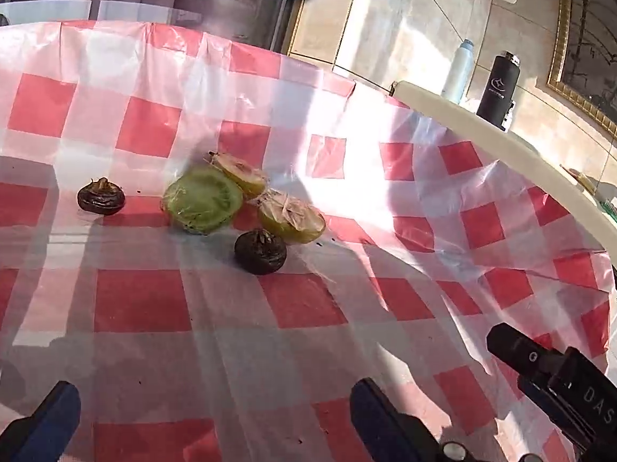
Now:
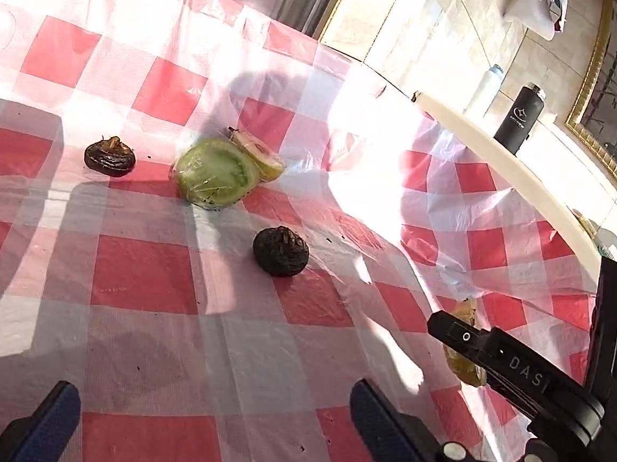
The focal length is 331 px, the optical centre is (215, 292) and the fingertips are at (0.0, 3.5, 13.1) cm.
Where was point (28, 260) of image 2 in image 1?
[36, 299]
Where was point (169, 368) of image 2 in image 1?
[168, 379]
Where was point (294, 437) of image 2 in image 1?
[291, 431]
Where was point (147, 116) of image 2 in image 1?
[131, 153]
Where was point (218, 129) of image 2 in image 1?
[200, 155]
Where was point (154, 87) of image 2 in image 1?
[132, 125]
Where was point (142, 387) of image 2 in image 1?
[144, 398]
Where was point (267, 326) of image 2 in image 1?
[259, 333]
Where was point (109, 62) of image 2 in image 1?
[87, 108]
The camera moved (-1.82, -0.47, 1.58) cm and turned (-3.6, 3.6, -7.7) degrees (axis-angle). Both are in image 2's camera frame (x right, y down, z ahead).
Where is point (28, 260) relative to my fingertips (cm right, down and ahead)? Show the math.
Match in image 1: (36, 299)
Lens distortion: noticeable, but triangulation still works here
With the camera's turn undone = (36, 299) rotated by (3.6, -3.6, 7.7) degrees = (10, 252)
Shift in x = 10 - 28 = -18 px
Pixels from centre = 10 - 215 = -205 px
Depth = (focal length * move right - pixels from centre * move ahead) / shift = (331 * (-1.82) - (-205) * 1.58) / (-18) = (-602.42 - (-323.9)) / (-18) = -278.52 / (-18) = 15.5 cm
Right of the camera: about -10.0 cm
Down from the camera: about -1.7 cm
From the fingertips = (right, down, depth) - fingertips = (-10.0, -1.7, 15.5) - (0.0, 3.5, 13.1) = (-10.0, -5.2, 2.4) cm
Between the fingers? no
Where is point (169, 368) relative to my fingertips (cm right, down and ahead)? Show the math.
Match in image 1: (168, 379)
Lens distortion: small
With the camera's turn undone = (168, 379) rotated by (3.6, -3.6, 7.7) degrees = (138, 350)
Shift in x = 138 - 169 = -31 px
Pixels from centre = 138 - 215 = -77 px
Depth = (focal length * move right - pixels from centre * move ahead) / shift = (331 * (-1.82) - (-77) * 1.58) / (-31) = (-602.42 - (-121.66)) / (-31) = -480.76 / (-31) = 15.5 cm
Right of the camera = (x - centre x) * depth / focal length = (169 - 215) * 15.5 / 331 = -2.2 cm
Down from the camera = (y - centre y) * depth / focal length = (368 - 292) * 15.5 / 331 = 3.6 cm
From the fingertips = (right, down, depth) - fingertips = (-2.2, 3.6, 15.5) - (0.0, 3.5, 13.1) = (-2.2, 0.1, 2.4) cm
Between the fingers? no
